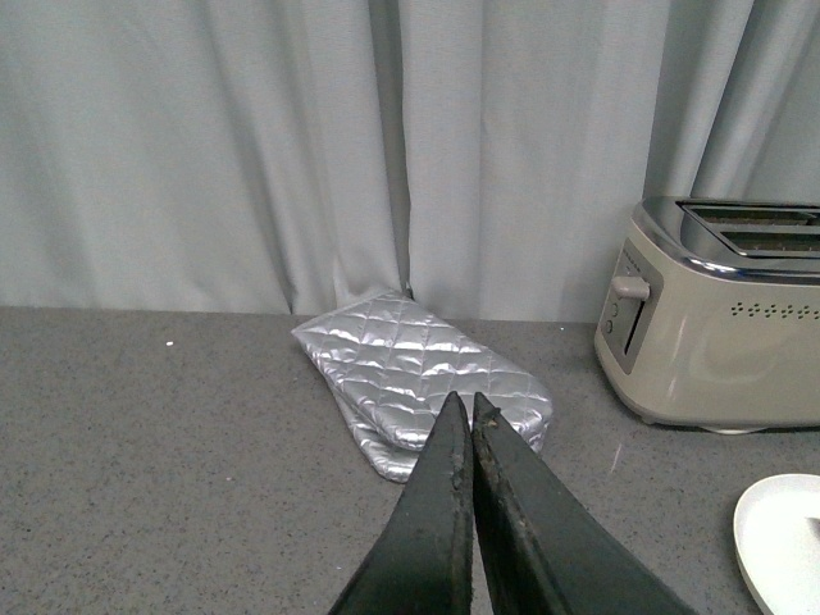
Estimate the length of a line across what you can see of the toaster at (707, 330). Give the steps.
Actual size ≈ 22.6 cm
Endpoints: (707, 200), (707, 428)
Size in pixels = 428 - 200 = 228 px
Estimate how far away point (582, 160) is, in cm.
54.4
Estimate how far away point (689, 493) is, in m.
0.44
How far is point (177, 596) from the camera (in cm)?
34.9
